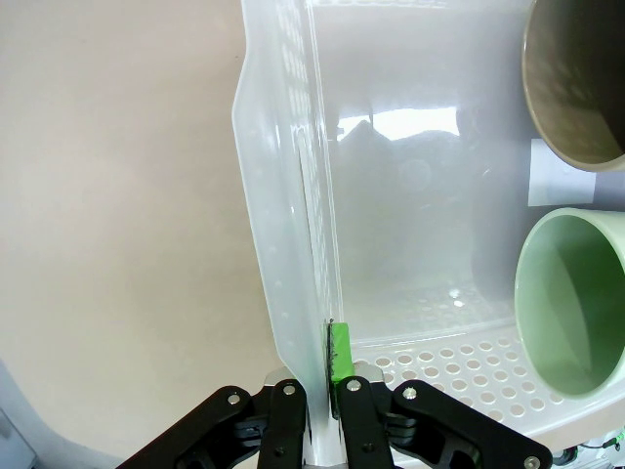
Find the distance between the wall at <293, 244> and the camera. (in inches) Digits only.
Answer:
3.6
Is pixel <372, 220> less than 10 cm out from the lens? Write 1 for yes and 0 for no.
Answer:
0
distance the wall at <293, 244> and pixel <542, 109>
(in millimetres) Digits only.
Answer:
155
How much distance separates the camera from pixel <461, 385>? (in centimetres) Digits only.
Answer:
17.8
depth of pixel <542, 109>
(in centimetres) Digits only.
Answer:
15.0
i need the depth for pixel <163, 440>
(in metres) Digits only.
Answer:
0.077
